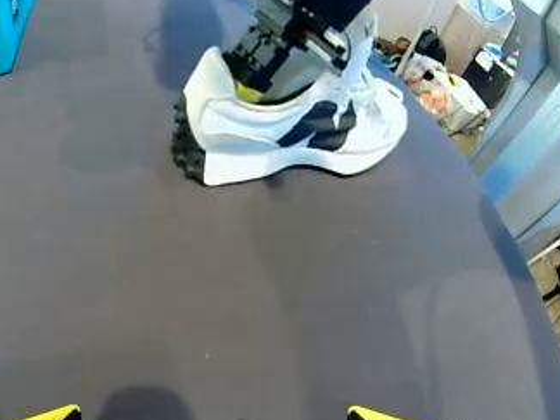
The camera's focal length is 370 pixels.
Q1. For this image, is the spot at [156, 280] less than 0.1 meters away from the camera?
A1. no

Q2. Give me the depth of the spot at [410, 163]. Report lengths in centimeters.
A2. 47.5

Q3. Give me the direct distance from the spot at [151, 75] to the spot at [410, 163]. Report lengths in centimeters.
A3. 35.8

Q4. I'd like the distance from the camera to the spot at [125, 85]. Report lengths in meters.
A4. 0.411

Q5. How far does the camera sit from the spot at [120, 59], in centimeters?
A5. 44.7

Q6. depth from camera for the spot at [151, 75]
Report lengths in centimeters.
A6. 43.7

